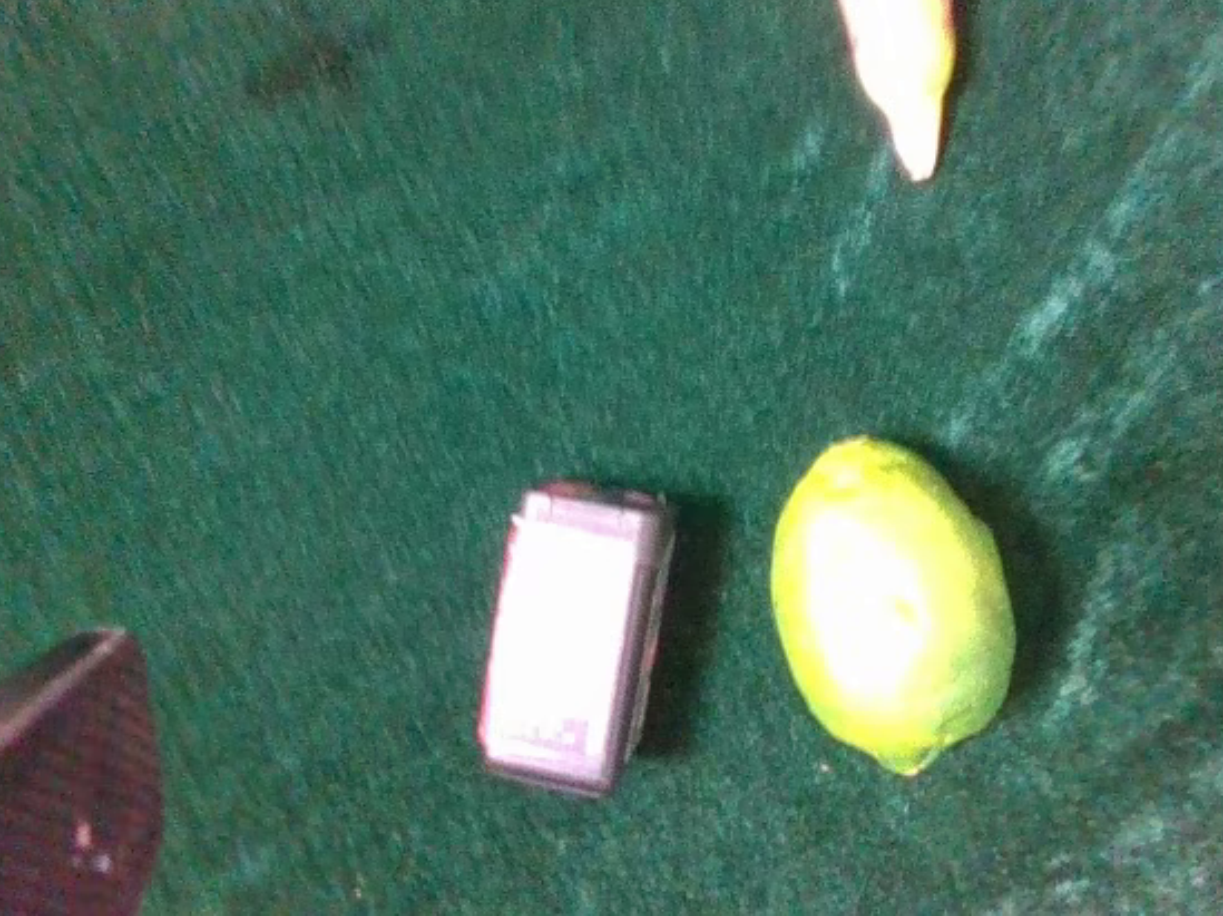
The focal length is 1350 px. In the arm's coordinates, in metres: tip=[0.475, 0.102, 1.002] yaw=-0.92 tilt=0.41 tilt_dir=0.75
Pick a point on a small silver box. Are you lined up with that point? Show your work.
Small silver box: pixel (589, 549)
Spot straight below the gripper: (706, 493)
Gap right in the picture: about -0.031 m
Gap up in the picture: about -0.011 m
Picture right, in the arm's axes = (cos(yaw), sin(yaw)) = (cos(-0.92), sin(-0.92)) = (0.606, -0.796)
Picture up, in the arm's axes = (-sin(yaw), cos(yaw)) = (0.796, 0.606)
Move = gap right * picture right + gap up * picture up = -0.031 * (0.606, -0.796) + (-0.011) * (0.796, 0.606) = (-0.028, 0.018) m
Target = tip + move = (0.475, 0.102) + (-0.028, 0.018) = (0.447, 0.120) m
Length of the move = sqrt((-0.028)^2 + 0.018^2) = 0.033 m
Lined up (within 0.02 m)? 0.033 >= 0.02, so no
